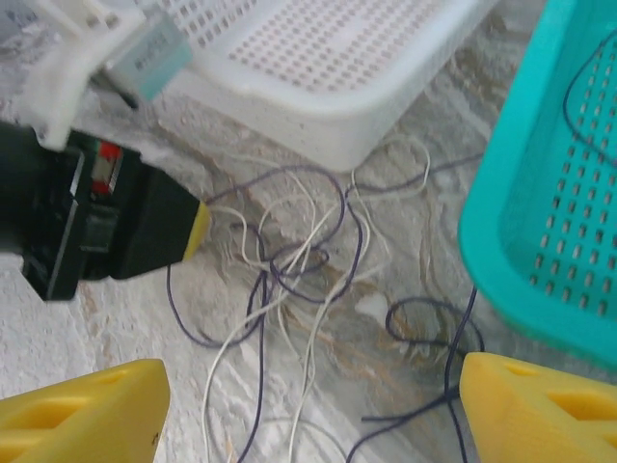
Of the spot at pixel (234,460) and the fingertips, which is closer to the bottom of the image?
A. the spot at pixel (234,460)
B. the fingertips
A.
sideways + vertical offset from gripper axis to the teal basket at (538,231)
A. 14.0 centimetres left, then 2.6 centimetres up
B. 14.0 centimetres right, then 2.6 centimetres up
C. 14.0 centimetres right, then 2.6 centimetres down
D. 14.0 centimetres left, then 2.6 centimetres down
C.
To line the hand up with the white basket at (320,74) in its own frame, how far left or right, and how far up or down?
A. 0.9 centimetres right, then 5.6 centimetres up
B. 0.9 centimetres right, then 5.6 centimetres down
A.
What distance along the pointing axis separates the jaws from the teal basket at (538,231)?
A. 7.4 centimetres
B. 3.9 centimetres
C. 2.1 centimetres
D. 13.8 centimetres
D.
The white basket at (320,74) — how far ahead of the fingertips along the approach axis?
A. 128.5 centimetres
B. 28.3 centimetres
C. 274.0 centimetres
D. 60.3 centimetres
B.
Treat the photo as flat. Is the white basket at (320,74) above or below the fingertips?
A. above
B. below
A.
